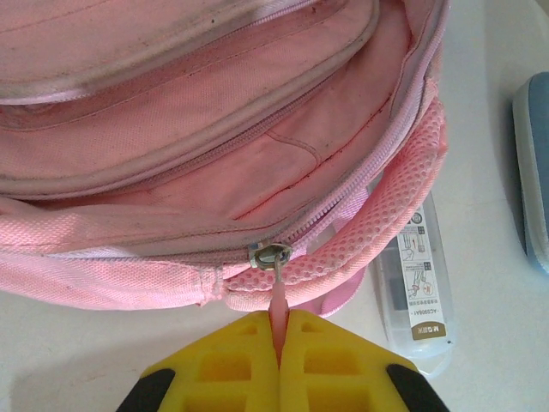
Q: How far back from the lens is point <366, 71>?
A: about 17 centimetres
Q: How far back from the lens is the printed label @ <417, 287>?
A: about 20 centimetres
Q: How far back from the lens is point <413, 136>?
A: about 14 centimetres
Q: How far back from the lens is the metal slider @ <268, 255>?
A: about 10 centimetres
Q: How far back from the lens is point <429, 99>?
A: about 14 centimetres
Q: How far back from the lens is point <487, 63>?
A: about 31 centimetres
